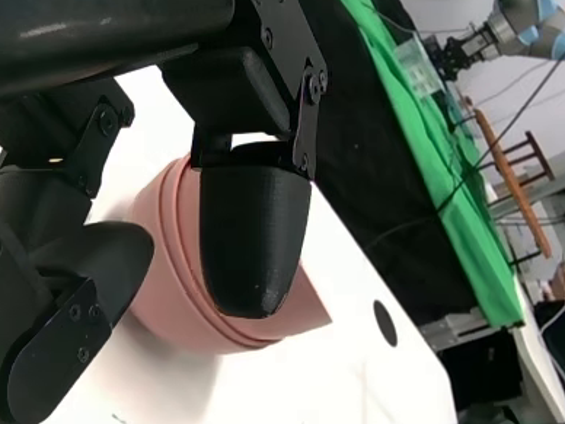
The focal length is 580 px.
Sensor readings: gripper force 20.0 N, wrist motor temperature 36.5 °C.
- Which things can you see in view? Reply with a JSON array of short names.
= ["black gripper fingers", "pink object", "white surface", "green cloth", "black cloth", "wooden chair", "robot arm", "cables"]
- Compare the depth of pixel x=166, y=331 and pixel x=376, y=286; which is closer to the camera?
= pixel x=166, y=331
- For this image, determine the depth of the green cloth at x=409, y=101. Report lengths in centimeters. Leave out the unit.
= 101.8
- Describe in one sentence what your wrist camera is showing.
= Black gripper fingers are around a pink, rounded object on a white surface, with a green-and-black covered table, a wooden chair and another robot arm in the background.
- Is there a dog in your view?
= No, there isn't.
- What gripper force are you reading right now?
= 20.0 N
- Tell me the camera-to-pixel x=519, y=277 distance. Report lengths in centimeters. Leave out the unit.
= 167.4
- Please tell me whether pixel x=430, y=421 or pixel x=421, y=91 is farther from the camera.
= pixel x=421, y=91
